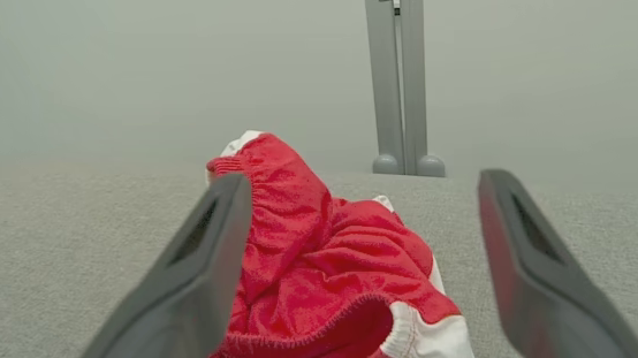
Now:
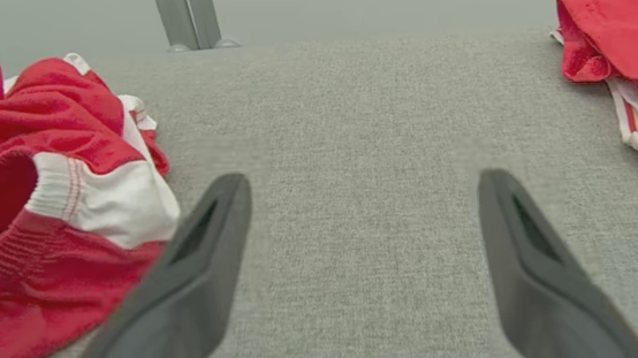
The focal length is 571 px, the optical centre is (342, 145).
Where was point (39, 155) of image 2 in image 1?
[394, 304]
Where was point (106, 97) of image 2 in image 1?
[420, 245]
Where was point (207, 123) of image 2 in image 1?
[469, 267]
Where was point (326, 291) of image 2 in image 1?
out of view
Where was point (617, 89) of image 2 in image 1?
out of view
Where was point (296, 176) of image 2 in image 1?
hidden
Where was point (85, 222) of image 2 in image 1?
out of view
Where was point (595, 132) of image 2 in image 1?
out of view
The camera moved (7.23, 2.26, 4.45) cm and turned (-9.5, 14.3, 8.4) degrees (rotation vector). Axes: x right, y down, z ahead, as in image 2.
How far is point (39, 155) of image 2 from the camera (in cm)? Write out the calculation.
Same point in image 1: (394, 304)
Lens distortion: small
Corrected for the turn = (394, 304) rotated by (9.5, -14.3, -8.4) degrees = (267, 207)
Disparity in x = 267 - 39 = 228 px
Pixels from centre = 267 - 342 = -75 px
Depth = (focal length * move right - pixels from centre * move ahead) / disparity = (571 * 7.23 - (-75) * 4.45) / 228 = (4128.33 - (-333.75)) / 228 = 4462.08 / 228 = 19.6 cm
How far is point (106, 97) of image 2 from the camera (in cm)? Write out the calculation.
Same point in image 1: (420, 245)
Lens distortion: small
Corrected for the turn = (420, 245) rotated by (9.5, -14.3, -8.4) degrees = (283, 147)
Disparity in x = 283 - 106 = 177 px
Pixels from centre = 283 - 342 = -59 px
Depth = (focal length * move right - pixels from centre * move ahead) / disparity = (571 * 7.23 - (-59) * 4.45) / 177 = (4128.33 - (-262.55)) / 177 = 4390.88 / 177 = 24.8 cm
